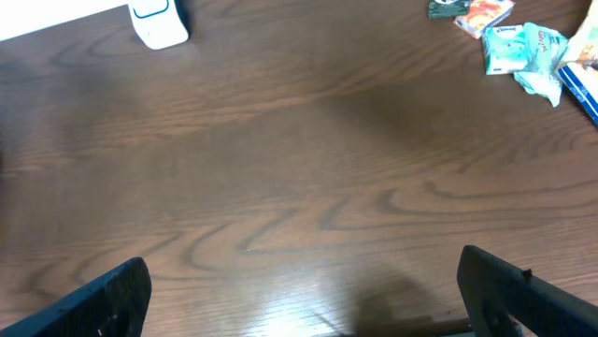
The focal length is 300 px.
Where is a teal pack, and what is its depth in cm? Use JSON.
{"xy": [536, 79], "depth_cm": 44.7}
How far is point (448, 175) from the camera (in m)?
0.47
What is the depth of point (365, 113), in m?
0.52
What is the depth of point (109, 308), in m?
0.07
